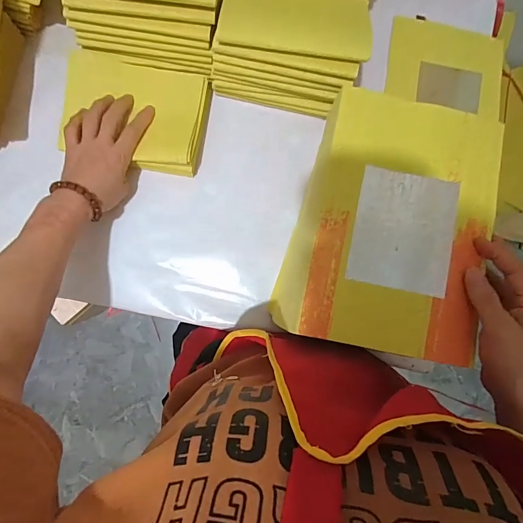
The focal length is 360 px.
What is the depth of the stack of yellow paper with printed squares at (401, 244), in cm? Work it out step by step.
Edges: (417, 102), (366, 348)
Real size ≈ 22.3 cm
Apparent size = √((417 - 366)² + (348 - 102)²) = 251 px
Depth = focal length · real size / apparent size = 360 · 22.3 / 251 = 32.0 cm
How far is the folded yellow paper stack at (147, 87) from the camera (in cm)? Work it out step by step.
Edges: (64, 97), (206, 130)
Real size ≈ 18.0 cm
Apparent size = √((206 - 64)² + (130 - 97)²) = 146 px
Depth = focal length · real size / apparent size = 360 · 18.0 / 146 = 44.4 cm
